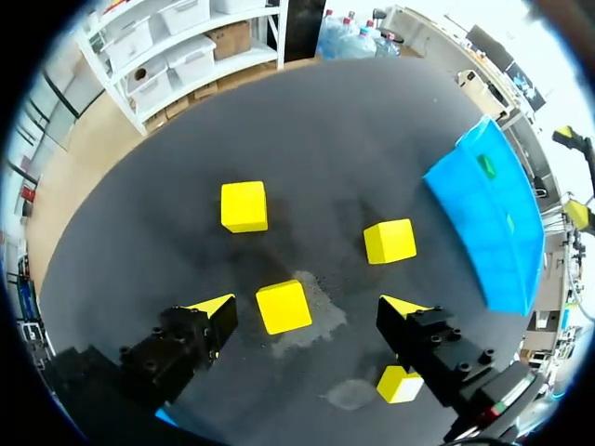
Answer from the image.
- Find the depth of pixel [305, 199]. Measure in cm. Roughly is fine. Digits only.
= 16
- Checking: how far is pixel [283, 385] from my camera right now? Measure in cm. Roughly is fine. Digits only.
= 13
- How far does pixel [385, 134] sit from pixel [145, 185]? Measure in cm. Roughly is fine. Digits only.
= 27
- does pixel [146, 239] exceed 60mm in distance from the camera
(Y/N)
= Y
